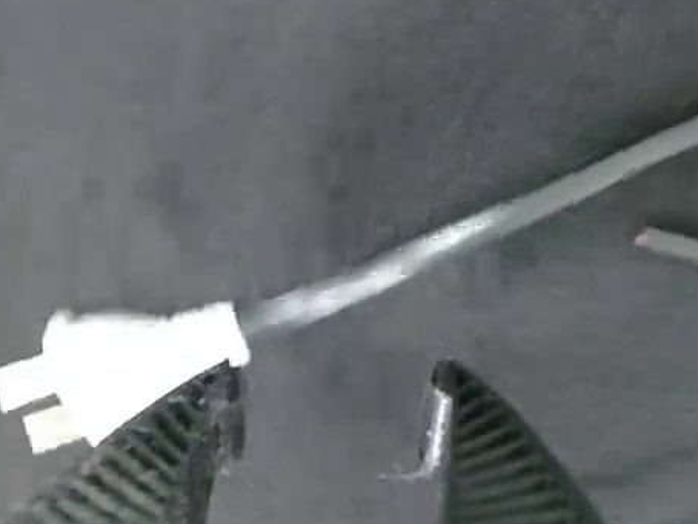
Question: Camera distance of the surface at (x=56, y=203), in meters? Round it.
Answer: 0.14

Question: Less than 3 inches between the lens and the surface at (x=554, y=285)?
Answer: No.

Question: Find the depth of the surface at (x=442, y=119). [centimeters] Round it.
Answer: 13

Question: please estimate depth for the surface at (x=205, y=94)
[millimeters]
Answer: 127

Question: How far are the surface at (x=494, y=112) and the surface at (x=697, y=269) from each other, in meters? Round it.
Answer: 0.06

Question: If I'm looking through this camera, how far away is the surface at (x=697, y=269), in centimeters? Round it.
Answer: 15

